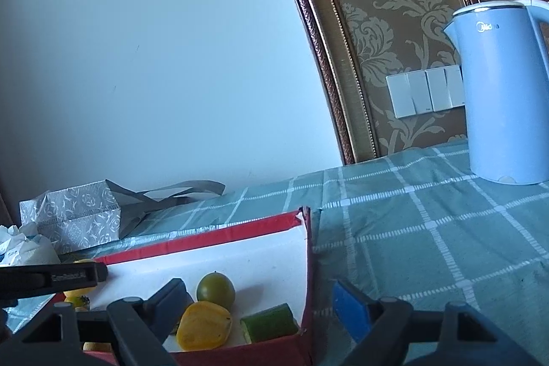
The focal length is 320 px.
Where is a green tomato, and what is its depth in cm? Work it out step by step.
Location: (214, 288)
Edge pixels: (199, 283), (235, 295)
Span in the image = √((235 − 199)² + (295 − 283)²) = 38 px
Physical span ≈ 3.3 cm
Distance from the camera = focal length × physical span / span in the image = 320 × 3.3 / 38 = 27.8 cm
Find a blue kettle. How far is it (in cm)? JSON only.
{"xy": [516, 121], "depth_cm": 28.0}
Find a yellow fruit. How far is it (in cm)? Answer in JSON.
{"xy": [205, 326], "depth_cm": 22.8}
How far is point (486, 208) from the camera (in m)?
0.286
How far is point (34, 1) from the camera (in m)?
0.689
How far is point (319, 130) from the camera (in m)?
0.695
